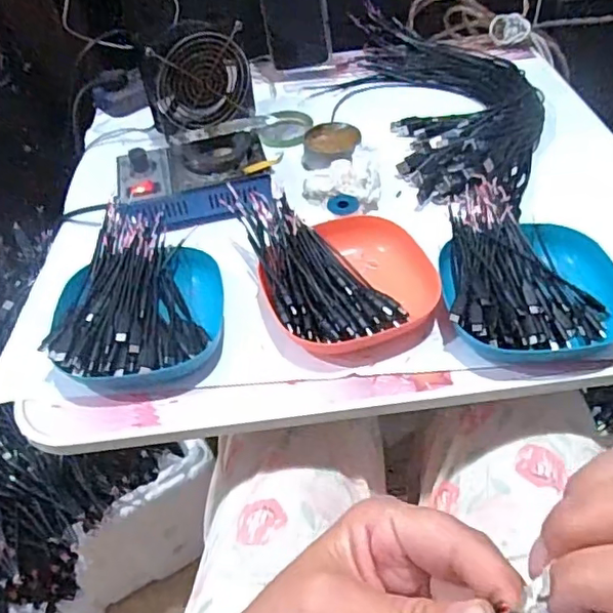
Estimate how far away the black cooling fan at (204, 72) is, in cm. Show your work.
Opposite edges: (185, 21), (211, 126)
True span ≈ 12.6 cm
Span in the image = √((211 − 185)² + (126 − 21)²) = 108 px
Focal length ≈ 600 px
Distance = focal length × true span / span in the image = 600 × 12.6 / 108 = 70.0 cm
